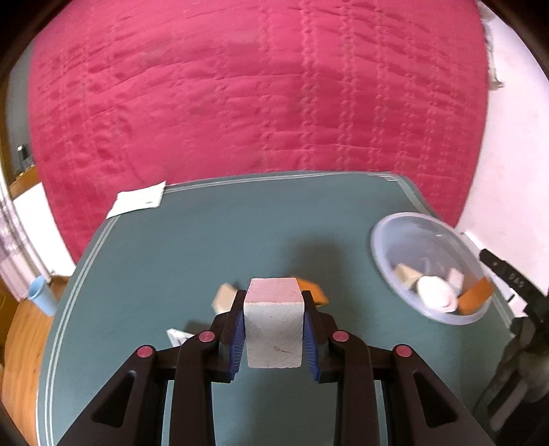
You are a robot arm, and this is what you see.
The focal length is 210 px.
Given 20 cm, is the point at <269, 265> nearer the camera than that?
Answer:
Nope.
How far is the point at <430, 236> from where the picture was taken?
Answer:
Roughly 31.0 cm.
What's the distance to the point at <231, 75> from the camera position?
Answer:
Roughly 35.4 cm.
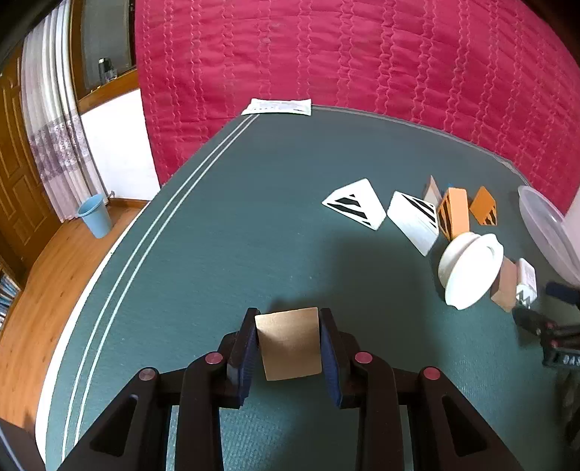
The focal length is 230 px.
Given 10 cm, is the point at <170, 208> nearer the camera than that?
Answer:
Nope.
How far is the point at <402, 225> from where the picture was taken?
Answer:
Roughly 19.4 cm.
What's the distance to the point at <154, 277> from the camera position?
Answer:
Roughly 15.7 cm.
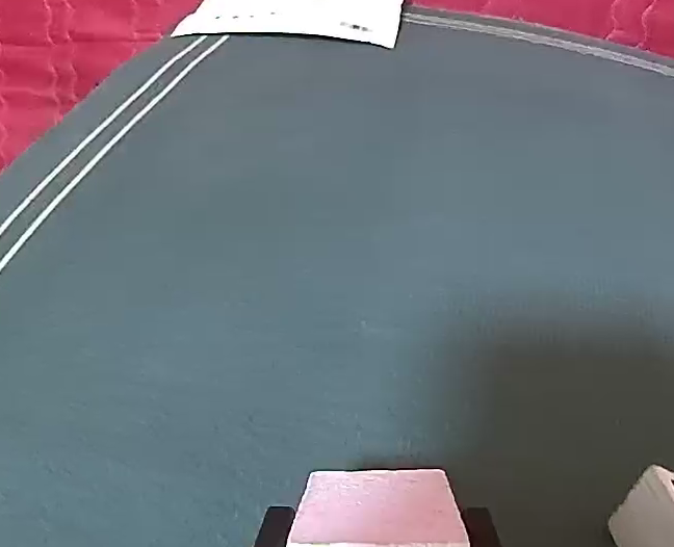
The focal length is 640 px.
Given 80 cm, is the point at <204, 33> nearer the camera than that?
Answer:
Yep.
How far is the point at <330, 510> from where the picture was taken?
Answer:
Roughly 11.0 cm.
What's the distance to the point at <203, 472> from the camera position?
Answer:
Roughly 15.8 cm.
